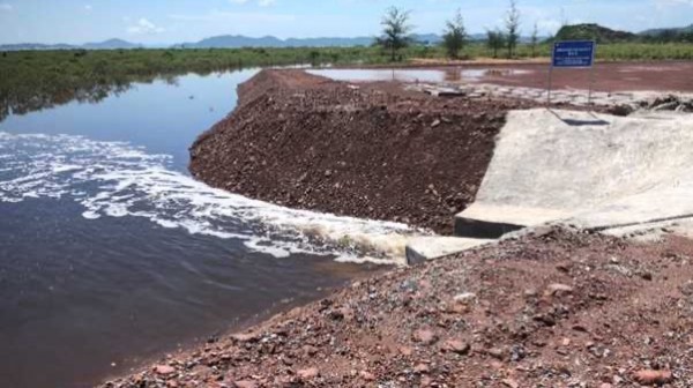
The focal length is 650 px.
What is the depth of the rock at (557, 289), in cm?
726.0
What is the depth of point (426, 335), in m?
6.613
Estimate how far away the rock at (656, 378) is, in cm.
563.3
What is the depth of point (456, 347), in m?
6.324
